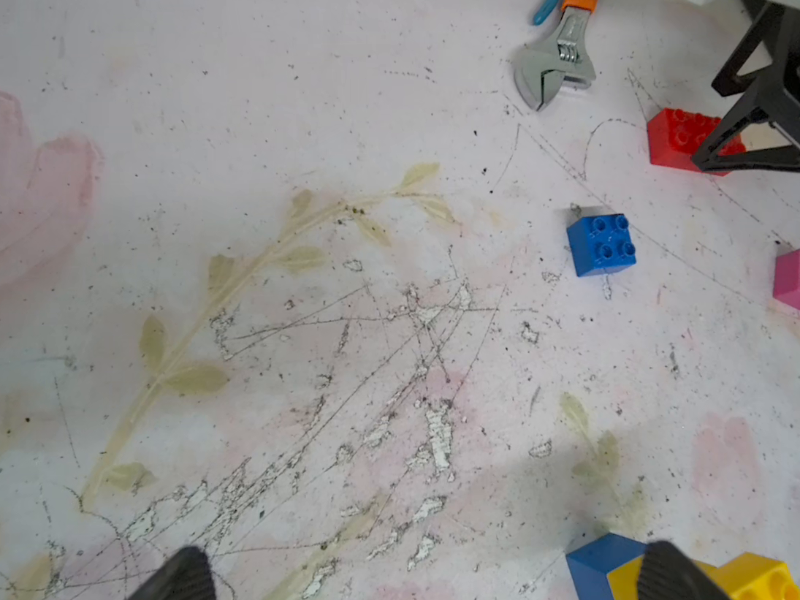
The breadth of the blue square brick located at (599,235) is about 1.4 in.
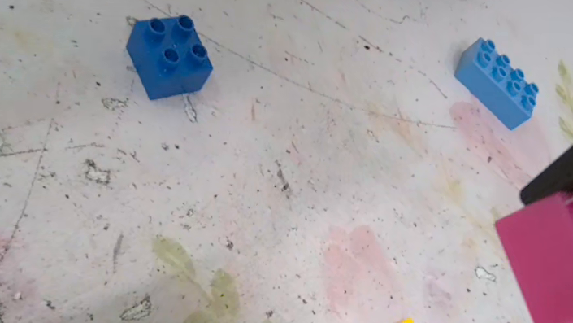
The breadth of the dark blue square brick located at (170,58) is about 1.4 in.
